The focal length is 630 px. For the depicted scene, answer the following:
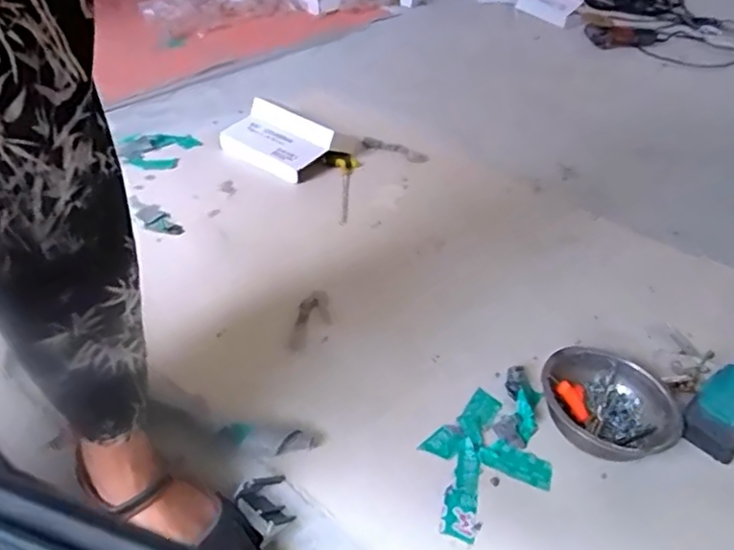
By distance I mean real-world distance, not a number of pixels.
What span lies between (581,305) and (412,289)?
29.5 centimetres

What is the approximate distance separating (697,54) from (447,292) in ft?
5.11

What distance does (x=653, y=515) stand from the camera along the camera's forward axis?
75.7 centimetres

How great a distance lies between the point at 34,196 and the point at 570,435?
2.067 feet

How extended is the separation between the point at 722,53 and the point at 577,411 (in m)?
1.77

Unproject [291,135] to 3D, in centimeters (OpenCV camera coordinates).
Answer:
(-15.2, -28.3, 128.9)

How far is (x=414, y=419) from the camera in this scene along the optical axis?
37.48 inches

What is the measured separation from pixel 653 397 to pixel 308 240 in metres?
0.61

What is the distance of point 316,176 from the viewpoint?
1.26m

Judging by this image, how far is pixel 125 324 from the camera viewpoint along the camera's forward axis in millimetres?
582

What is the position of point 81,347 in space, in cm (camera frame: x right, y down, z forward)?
(-25.0, 6.4, 57.1)

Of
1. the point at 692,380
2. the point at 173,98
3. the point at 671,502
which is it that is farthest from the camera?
the point at 173,98

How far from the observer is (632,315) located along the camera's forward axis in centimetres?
101.6

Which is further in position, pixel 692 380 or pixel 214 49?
pixel 214 49

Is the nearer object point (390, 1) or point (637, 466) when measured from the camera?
point (637, 466)

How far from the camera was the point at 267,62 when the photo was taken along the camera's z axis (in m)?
1.82

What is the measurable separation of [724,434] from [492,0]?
1929 mm

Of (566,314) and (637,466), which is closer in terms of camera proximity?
(637,466)

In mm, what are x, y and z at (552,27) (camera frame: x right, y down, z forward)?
(640, -857, 2141)

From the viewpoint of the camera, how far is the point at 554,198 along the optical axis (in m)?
1.26

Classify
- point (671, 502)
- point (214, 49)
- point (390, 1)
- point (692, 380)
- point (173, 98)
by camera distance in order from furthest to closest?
point (390, 1) → point (214, 49) → point (173, 98) → point (692, 380) → point (671, 502)

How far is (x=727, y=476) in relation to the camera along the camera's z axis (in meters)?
0.80

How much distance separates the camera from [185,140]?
4.455ft
